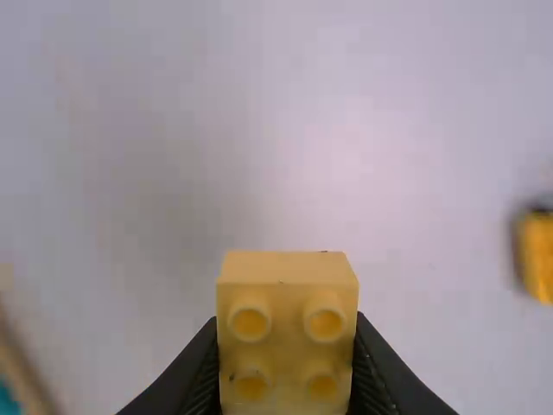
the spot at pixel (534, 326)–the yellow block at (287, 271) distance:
0.226m
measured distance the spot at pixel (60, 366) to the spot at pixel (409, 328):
0.212m
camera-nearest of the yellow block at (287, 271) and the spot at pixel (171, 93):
The yellow block at (287, 271)
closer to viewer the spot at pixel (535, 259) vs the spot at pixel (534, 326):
The spot at pixel (535, 259)
